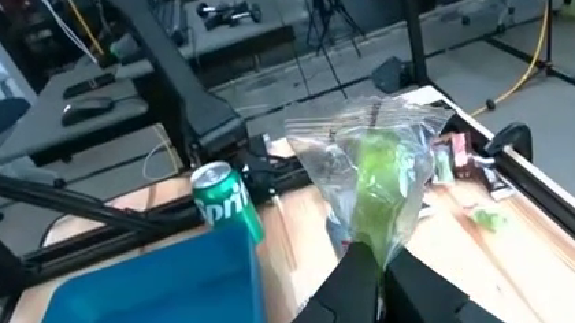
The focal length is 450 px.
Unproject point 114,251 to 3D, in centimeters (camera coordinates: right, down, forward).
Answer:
(-26.5, 14.0, 71.2)

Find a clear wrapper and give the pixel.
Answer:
(371, 185)

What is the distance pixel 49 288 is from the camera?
69.9 centimetres

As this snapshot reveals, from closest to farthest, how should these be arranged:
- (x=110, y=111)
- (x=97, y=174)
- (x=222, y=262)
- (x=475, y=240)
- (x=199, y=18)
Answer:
(x=475, y=240) < (x=222, y=262) < (x=110, y=111) < (x=199, y=18) < (x=97, y=174)

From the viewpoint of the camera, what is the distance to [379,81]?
9.449ft

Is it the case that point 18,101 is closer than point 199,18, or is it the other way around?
point 199,18

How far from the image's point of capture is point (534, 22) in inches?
119.83

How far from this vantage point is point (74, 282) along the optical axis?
57.7 cm

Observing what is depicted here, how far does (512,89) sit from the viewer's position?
7.822 ft

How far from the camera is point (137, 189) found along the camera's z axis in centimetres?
87.7

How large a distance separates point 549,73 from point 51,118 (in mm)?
2465

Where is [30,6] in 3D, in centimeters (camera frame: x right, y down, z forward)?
(-178.4, -108.3, 338.9)

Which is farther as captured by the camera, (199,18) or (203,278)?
(199,18)

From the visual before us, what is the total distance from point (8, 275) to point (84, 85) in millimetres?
795

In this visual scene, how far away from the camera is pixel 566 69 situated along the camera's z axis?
240.8cm

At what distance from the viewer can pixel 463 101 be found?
96.72 inches

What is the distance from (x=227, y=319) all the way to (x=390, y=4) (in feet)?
11.702

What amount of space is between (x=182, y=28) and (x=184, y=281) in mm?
737
